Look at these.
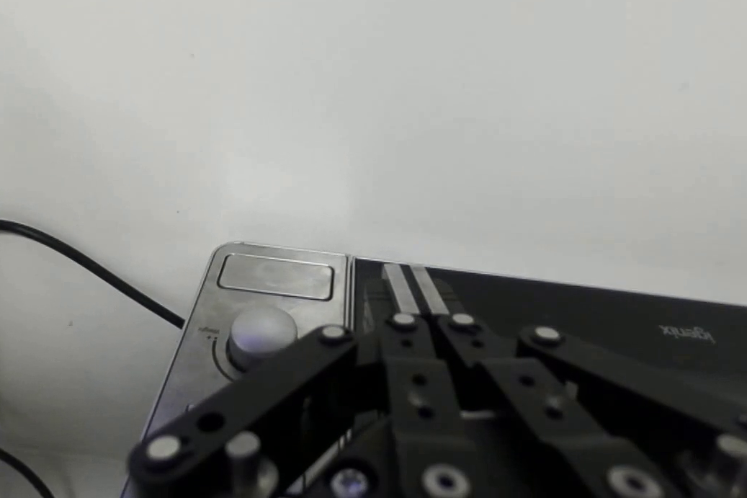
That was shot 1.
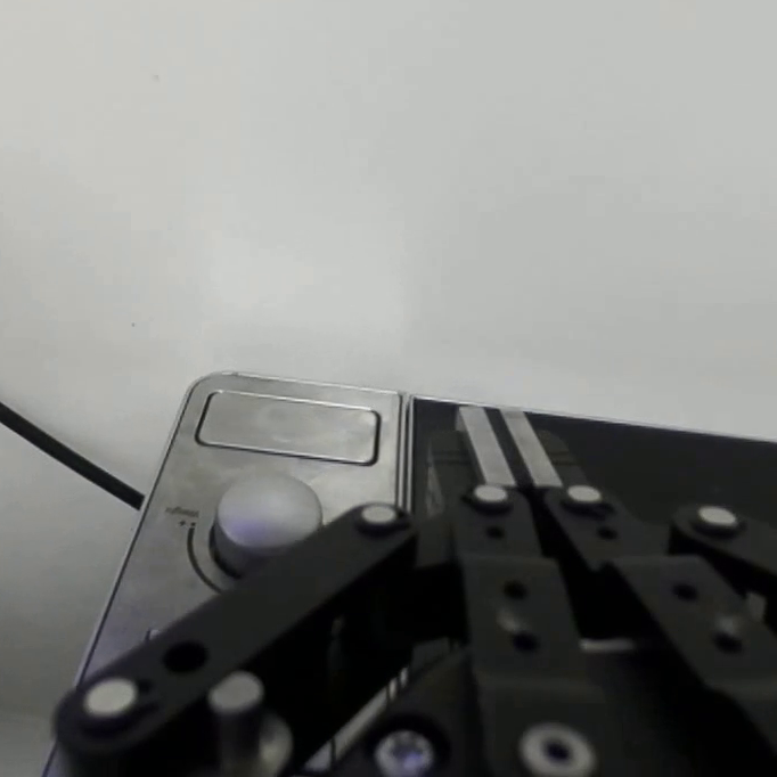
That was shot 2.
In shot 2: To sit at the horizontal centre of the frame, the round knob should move right.
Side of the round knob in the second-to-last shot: left.
